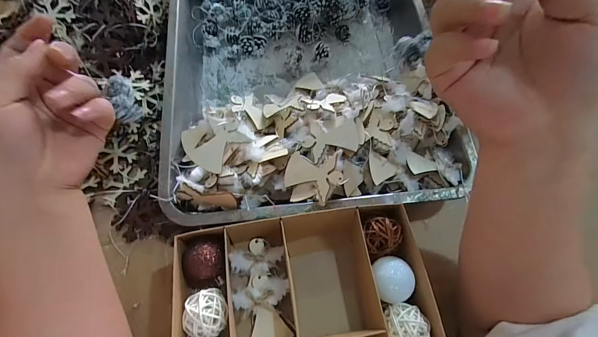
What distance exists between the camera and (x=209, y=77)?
17.41 inches

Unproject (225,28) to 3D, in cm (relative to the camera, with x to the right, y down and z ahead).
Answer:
(-10.4, -20.0, 44.9)

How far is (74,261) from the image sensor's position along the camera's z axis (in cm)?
22.8

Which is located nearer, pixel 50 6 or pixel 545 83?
pixel 545 83

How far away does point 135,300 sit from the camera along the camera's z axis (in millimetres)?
331

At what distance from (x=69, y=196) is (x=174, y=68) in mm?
222

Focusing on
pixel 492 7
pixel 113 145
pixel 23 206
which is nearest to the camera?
pixel 492 7

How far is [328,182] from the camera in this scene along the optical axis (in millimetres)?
321

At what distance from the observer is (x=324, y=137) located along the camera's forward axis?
34.5 centimetres

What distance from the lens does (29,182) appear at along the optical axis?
20.4 cm

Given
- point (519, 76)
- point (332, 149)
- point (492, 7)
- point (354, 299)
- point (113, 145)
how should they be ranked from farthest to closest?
point (113, 145), point (332, 149), point (354, 299), point (519, 76), point (492, 7)

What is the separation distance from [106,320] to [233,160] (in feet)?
0.58

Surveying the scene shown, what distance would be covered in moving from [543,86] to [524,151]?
37mm

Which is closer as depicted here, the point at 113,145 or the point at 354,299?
the point at 354,299

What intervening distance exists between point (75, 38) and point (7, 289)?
12.59 inches

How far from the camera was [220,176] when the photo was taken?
323mm

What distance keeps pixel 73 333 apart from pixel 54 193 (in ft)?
0.33

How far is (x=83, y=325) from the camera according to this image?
22.8 centimetres

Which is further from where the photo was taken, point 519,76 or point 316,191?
point 316,191

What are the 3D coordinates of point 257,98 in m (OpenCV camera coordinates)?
(-0.057, -0.096, 0.428)

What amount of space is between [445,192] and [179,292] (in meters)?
0.27

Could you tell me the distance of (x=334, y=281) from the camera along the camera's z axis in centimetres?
29.9

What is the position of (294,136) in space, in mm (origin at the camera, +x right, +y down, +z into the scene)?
(-5, -37, 360)
